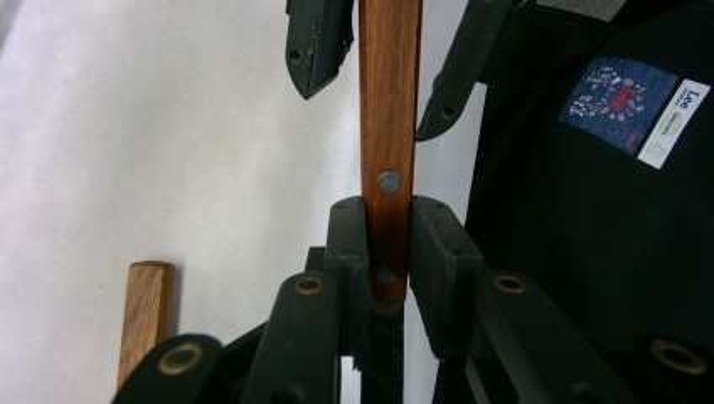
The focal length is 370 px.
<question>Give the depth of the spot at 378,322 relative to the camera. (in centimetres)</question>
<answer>It's 9.5 cm away.</answer>
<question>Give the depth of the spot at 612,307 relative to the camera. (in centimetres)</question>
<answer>It's 16.8 cm away.</answer>
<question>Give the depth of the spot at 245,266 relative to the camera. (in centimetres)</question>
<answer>It's 15.3 cm away.</answer>
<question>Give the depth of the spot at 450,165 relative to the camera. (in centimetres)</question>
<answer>It's 16.6 cm away.</answer>
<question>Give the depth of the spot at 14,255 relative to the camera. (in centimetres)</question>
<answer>It's 14.8 cm away.</answer>
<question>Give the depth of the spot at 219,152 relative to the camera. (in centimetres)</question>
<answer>It's 16.0 cm away.</answer>
